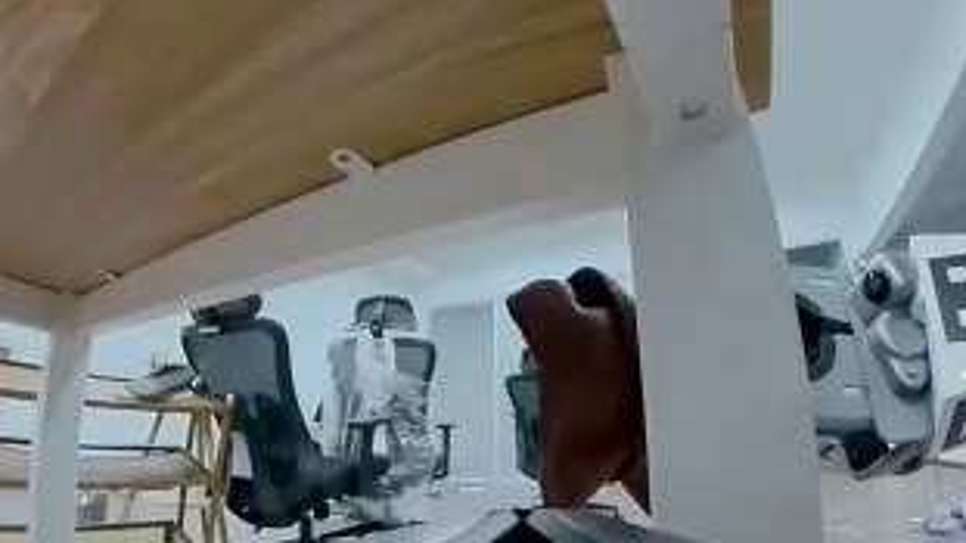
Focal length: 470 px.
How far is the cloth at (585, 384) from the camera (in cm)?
20.4
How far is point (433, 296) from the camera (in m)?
6.304
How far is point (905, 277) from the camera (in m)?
0.196
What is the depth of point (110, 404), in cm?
89.7
